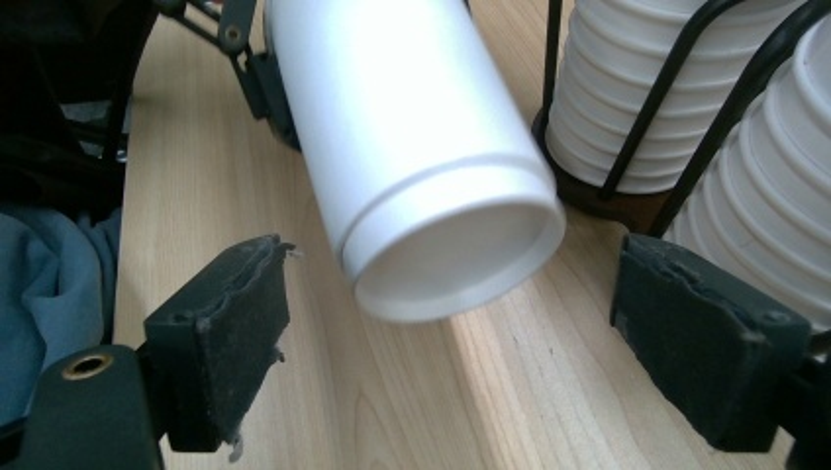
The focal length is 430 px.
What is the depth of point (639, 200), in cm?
23.1
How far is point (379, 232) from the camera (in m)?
0.095
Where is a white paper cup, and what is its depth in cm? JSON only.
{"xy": [432, 175], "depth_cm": 9.4}
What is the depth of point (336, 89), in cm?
10.9
